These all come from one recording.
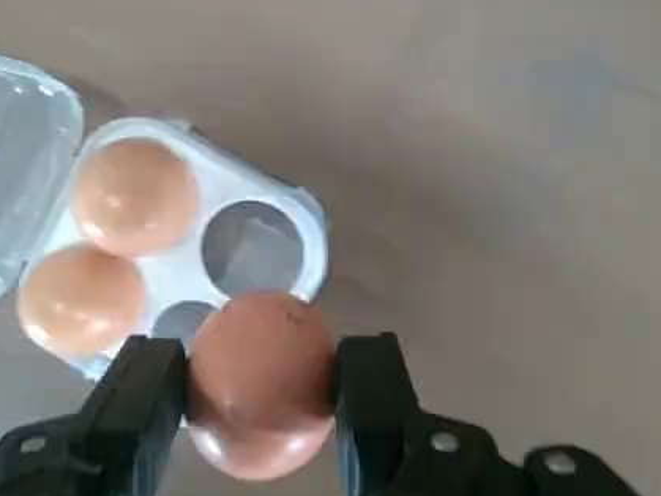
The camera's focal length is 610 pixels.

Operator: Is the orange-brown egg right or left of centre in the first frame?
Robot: left
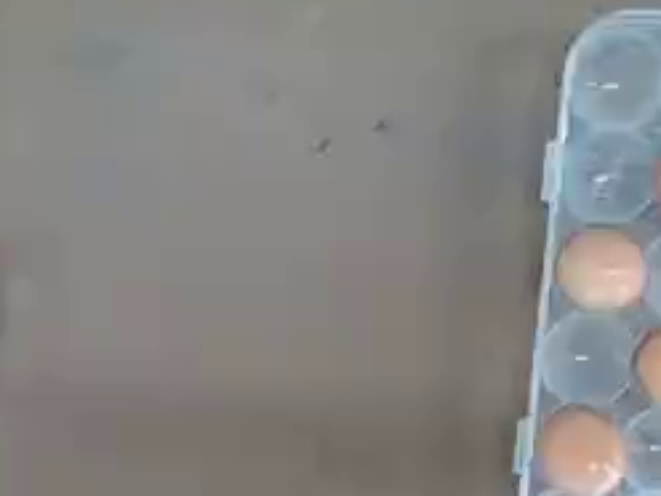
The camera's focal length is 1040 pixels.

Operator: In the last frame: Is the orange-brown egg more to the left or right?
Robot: right
